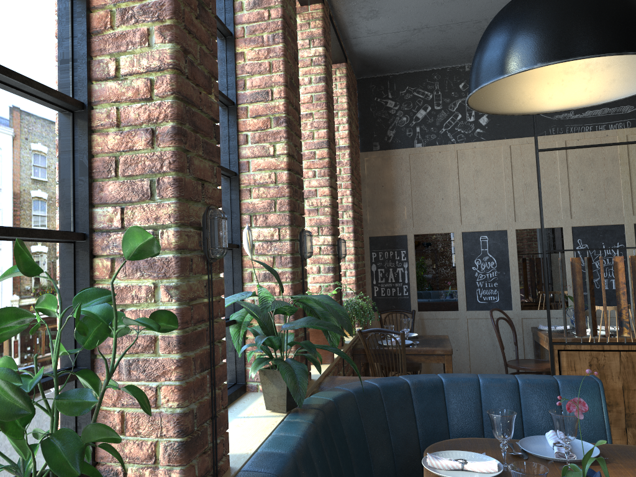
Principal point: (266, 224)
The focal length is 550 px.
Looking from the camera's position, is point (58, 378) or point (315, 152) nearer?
point (58, 378)

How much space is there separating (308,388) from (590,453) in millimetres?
1351

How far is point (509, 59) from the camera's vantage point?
4.60 feet

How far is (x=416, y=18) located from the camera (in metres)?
4.39

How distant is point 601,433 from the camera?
2.42 metres

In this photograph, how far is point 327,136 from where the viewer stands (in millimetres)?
3747

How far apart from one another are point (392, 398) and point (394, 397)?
0.05ft

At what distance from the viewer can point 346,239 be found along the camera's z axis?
4880 millimetres

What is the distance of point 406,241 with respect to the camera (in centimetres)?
551

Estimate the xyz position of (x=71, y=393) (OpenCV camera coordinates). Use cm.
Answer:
(-35, 30, 98)

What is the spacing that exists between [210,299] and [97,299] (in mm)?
527

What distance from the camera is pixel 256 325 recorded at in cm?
256

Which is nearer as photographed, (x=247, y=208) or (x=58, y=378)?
(x=58, y=378)

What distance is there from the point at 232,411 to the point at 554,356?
93.2 inches

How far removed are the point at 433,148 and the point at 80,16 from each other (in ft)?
15.0

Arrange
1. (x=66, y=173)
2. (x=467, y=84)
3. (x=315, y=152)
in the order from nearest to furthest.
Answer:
1. (x=66, y=173)
2. (x=315, y=152)
3. (x=467, y=84)

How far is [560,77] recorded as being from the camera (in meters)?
1.76

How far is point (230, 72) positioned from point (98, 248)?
1.49m

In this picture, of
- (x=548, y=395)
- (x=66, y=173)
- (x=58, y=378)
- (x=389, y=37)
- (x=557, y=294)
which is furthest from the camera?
(x=557, y=294)

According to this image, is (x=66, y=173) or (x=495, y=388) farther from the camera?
(x=495, y=388)

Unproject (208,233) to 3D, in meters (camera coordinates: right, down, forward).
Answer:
(-0.15, 0.02, 1.47)

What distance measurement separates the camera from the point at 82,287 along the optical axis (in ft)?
4.60

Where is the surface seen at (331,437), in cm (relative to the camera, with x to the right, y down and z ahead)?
(26, 83, 214)
